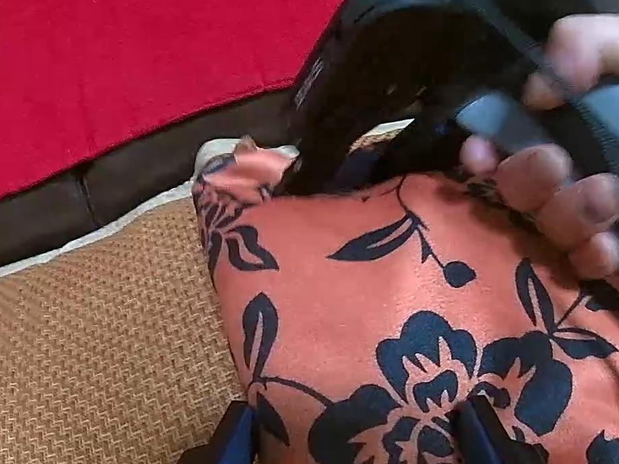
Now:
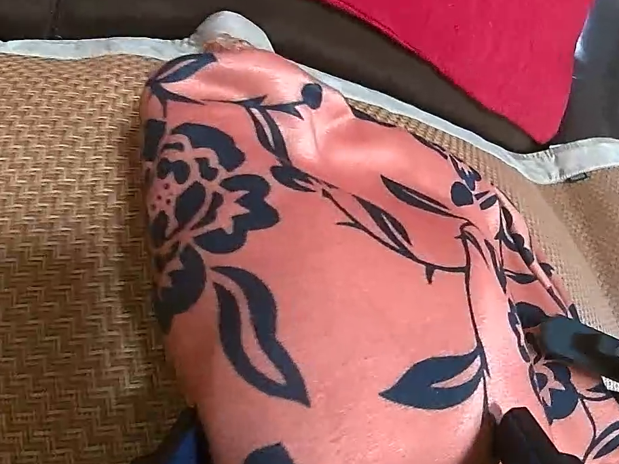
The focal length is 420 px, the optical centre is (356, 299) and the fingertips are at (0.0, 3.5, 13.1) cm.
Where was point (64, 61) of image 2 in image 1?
[110, 236]
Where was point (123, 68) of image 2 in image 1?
[153, 219]
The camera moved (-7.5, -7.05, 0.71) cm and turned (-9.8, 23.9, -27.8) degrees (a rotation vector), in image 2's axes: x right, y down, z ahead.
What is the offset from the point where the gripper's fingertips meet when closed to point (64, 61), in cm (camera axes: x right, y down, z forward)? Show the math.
Match in image 1: (110, 236)
Lens distortion: too large to triangulate
Depth by eye: about 16.3 cm
Right of the camera: about -16.4 cm
Down from the camera: about -13.4 cm
Offset = (right, down, depth) - fingertips = (-16.4, -13.4, 16.3) - (0.0, 3.5, 13.1) = (-16.4, -16.9, 3.2) cm
Would closing now pinch that exact spot? no
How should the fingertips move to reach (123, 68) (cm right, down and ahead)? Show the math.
Match in image 1: (153, 219)
Lens distortion: too large to triangulate
Depth by eye: about 18.6 cm
Right of the camera: about -13.4 cm
Down from the camera: about -13.3 cm
Offset = (right, down, depth) - fingertips = (-13.4, -13.3, 18.6) - (0.0, 3.5, 13.1) = (-13.4, -16.8, 5.5) cm
Would closing now pinch that exact spot? no
